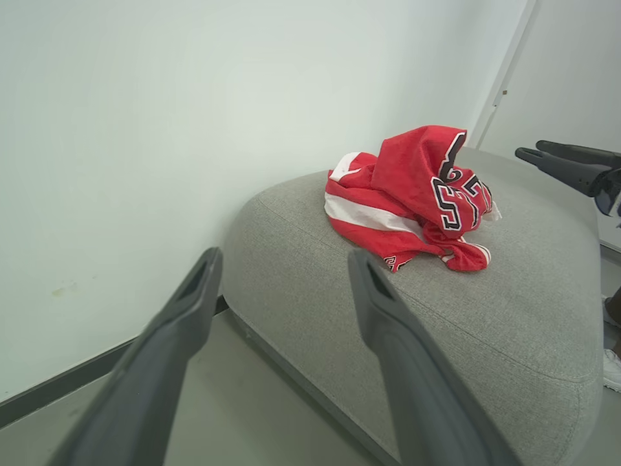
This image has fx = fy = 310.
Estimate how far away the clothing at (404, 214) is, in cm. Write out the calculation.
Physical size ~ 18.6 cm
Edge pixels: (346, 237), (485, 185)
Size in pixels = sqrt((485 - 346)**2 + (237 - 185)**2) = 148 px
Depth = focal length * physical size / size in pixels = 310 * 18.6 / 148 = 39.0 cm
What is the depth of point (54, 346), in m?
0.466
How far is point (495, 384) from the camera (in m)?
0.325
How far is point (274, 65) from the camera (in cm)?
50.6
